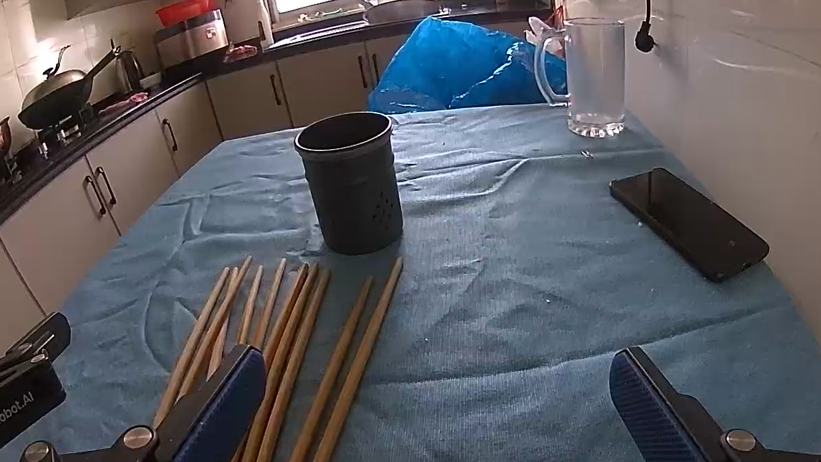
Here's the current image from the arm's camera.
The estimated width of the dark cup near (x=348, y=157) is 7.0 cm.
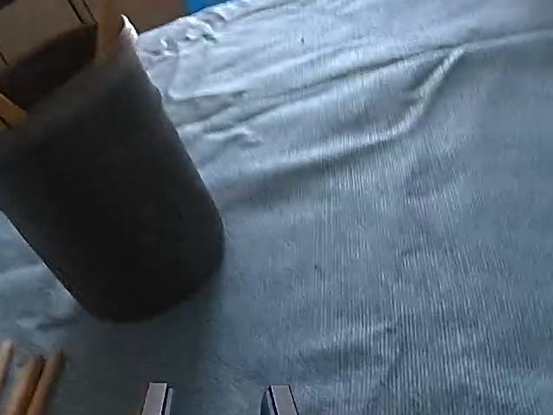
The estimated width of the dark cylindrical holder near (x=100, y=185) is 6.9 cm.
